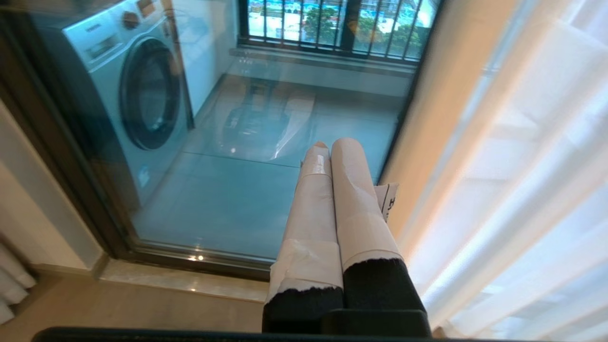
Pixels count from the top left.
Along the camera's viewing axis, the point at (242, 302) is one hundred fifteen centimetres out.
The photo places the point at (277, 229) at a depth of one hundred two centimetres.
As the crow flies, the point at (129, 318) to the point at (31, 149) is sixty-seven centimetres.
